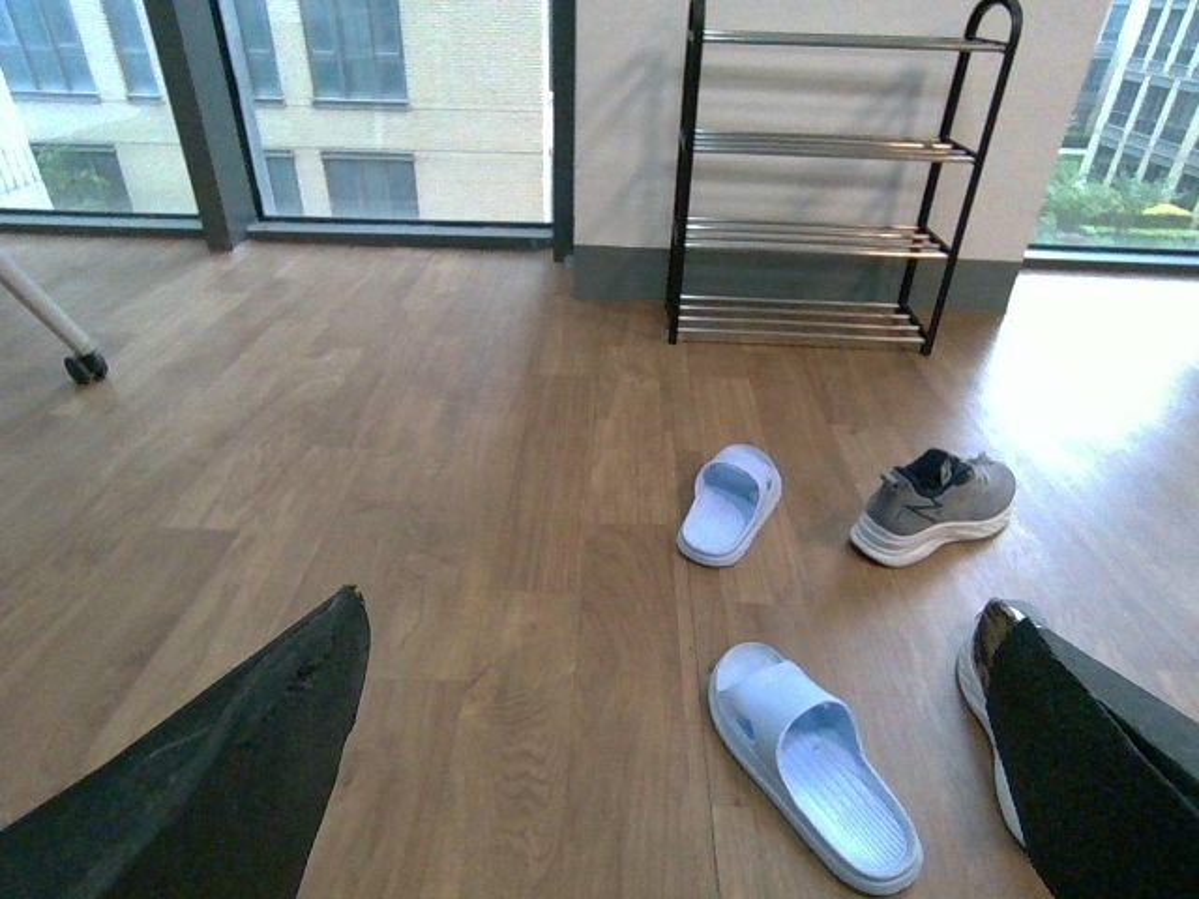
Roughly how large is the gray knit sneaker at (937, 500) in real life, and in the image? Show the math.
Real size ≈ 21.8 cm
Opposite edges: (852, 531), (1012, 474)
Apparent size = sqrt((1012 - 852)^2 + (531 - 474)^2) = 170 px
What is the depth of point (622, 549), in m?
0.899
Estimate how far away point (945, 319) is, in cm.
152.7
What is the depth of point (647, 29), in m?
1.287
